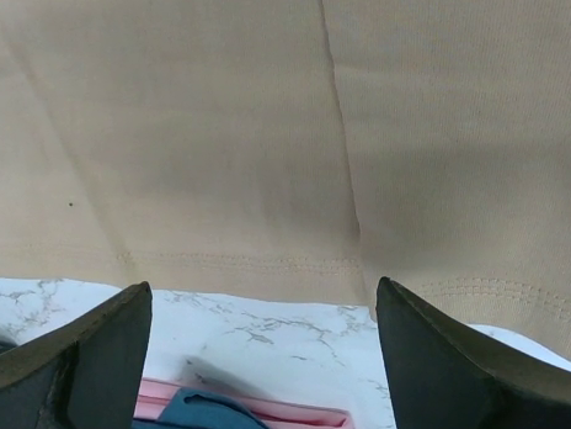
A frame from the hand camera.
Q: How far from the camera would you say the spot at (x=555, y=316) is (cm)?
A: 17.0 centimeters
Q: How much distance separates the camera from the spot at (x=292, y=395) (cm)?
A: 25.9 centimeters
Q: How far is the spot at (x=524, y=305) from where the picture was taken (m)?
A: 0.174 meters
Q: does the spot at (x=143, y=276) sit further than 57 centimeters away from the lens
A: Nope
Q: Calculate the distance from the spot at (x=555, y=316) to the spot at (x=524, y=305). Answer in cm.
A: 1.0 centimeters
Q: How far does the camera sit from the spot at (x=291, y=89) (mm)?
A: 149 millimeters
